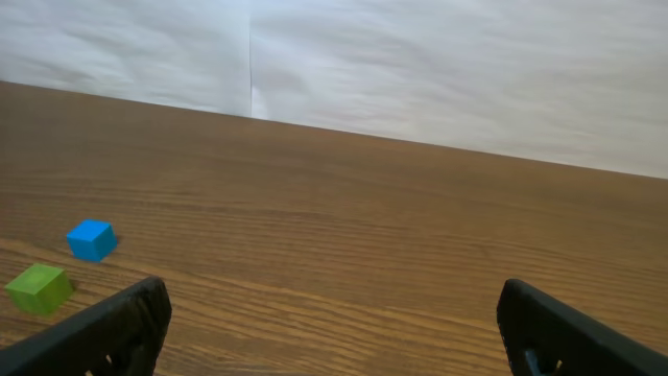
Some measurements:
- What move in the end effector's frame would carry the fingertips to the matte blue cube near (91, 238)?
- left by 0.225 m, down by 0.112 m, forward by 0.176 m
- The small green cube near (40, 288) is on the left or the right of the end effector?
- left
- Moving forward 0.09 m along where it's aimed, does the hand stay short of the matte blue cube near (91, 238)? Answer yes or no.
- yes
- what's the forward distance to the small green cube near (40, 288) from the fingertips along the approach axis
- approx. 0.115 m
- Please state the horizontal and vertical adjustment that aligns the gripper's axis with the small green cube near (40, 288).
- left by 0.225 m, down by 0.114 m
